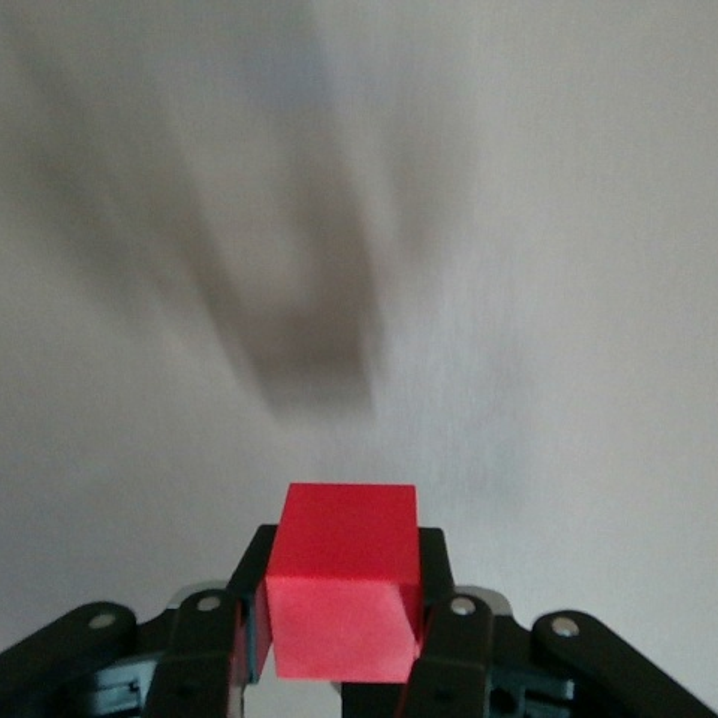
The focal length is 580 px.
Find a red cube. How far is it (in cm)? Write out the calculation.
Pixel: (343, 579)
Opposite edges: (344, 485), (344, 681)
Size in pixels = 681 - 485 = 196 px
Physical size: about 4.6 cm
Depth = focal length * physical size / size in pixels = 580 * 4.6 / 196 = 13.6 cm
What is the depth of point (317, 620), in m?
0.131
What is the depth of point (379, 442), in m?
0.215
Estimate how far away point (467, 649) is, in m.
0.099
